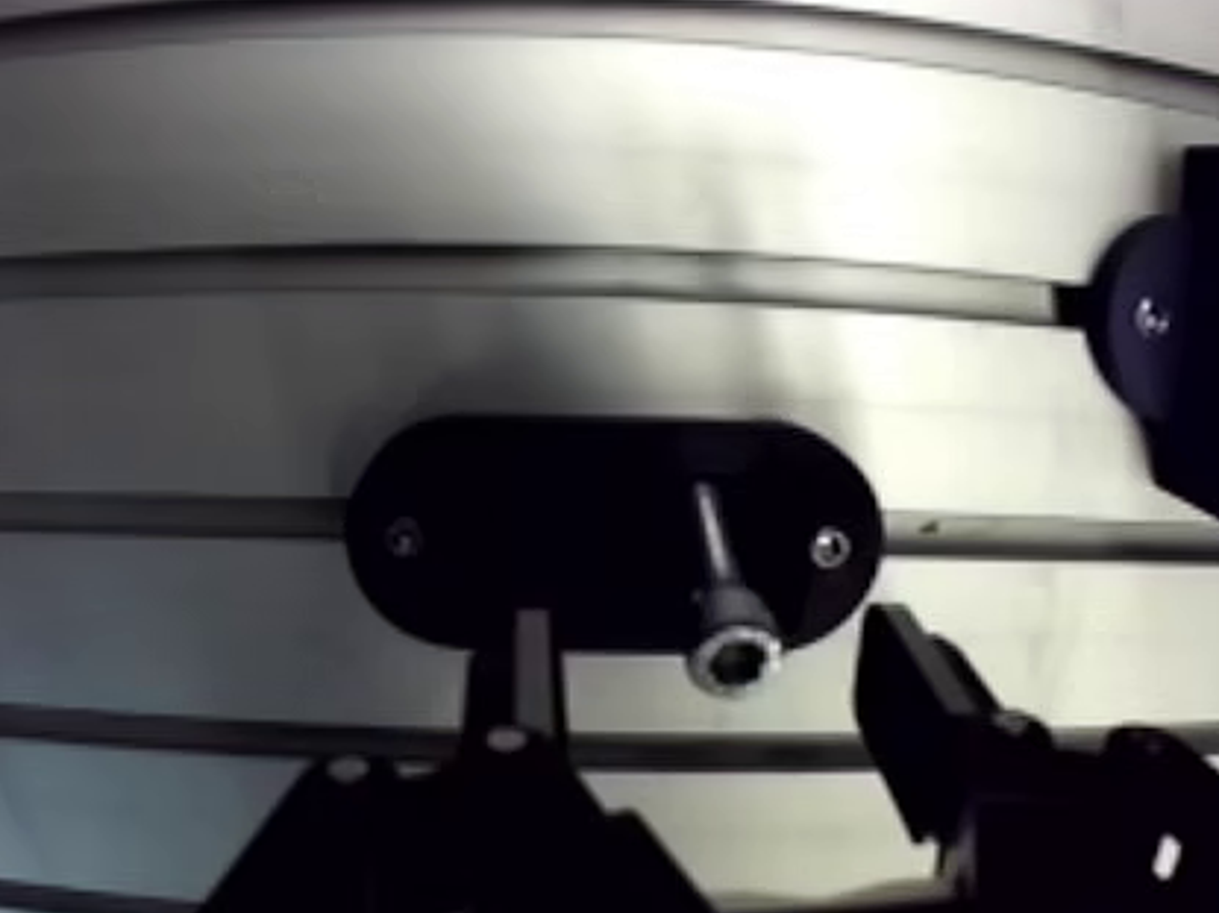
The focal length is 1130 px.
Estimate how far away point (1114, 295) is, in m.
0.20
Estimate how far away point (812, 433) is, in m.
0.21
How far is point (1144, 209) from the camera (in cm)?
20.1
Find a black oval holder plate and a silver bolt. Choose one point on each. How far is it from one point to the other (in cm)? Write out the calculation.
Black oval holder plate: pixel (512, 512), depth ≈ 20.9 cm
Silver bolt: pixel (829, 544), depth ≈ 21.2 cm
Gap in the image plane ≈ 6.1 cm
Depth gap = 21.2 - 20.9 = 0.3 cm
Total distance = √(gap in the image plane² + depth gap²) = √(6.1² + 0.3²) = 6.1 cm
